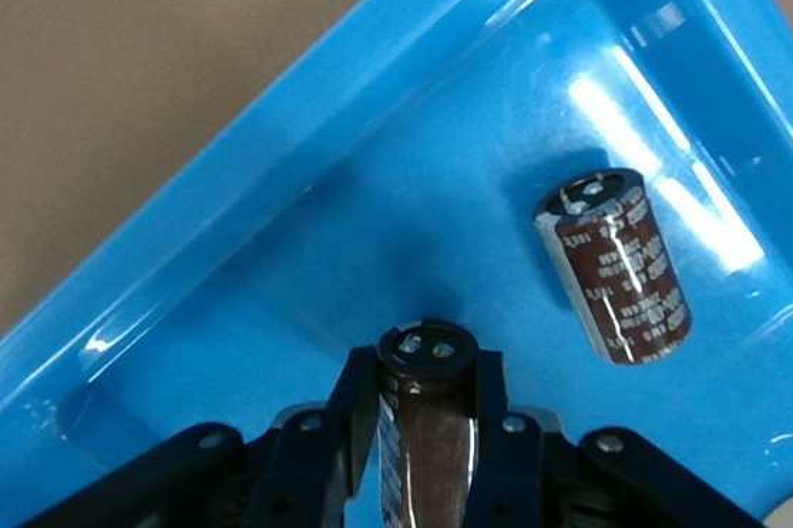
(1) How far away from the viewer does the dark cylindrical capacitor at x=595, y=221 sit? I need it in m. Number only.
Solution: 0.135
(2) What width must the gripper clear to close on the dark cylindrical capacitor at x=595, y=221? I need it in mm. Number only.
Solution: 28
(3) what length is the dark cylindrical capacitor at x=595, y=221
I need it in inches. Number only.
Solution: 2.1
